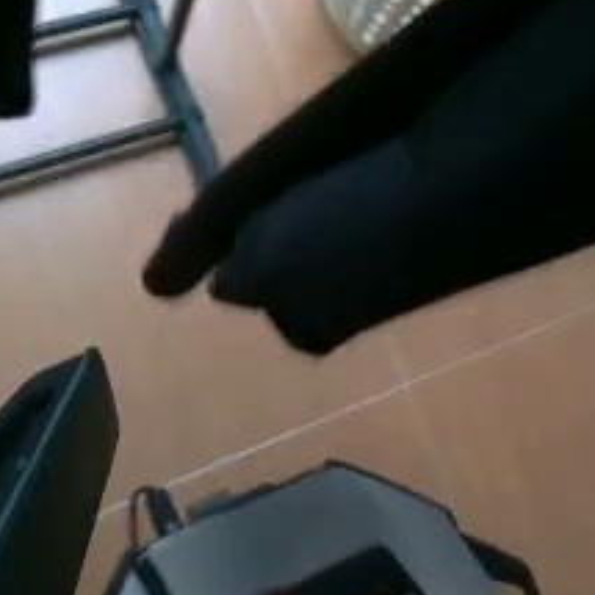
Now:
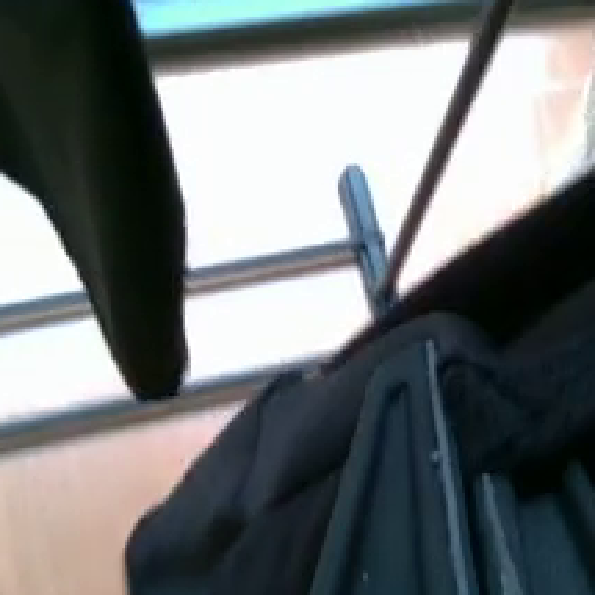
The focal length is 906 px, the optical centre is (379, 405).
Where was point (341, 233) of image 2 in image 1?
[109, 0]
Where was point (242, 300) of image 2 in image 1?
hidden
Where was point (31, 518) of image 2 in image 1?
out of view
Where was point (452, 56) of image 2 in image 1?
out of view
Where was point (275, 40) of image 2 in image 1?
out of view
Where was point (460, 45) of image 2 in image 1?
out of view
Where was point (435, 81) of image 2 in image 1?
out of view
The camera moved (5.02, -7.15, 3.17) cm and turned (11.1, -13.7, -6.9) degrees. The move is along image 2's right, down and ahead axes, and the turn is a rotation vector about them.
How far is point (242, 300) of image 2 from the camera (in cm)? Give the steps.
Match in image 1: hidden, so can't triangulate
Estimated depth ≈ 127.7 cm
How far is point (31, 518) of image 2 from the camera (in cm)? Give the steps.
Match in image 1: out of view, so can't triangulate
Estimated depth ≈ 116.5 cm
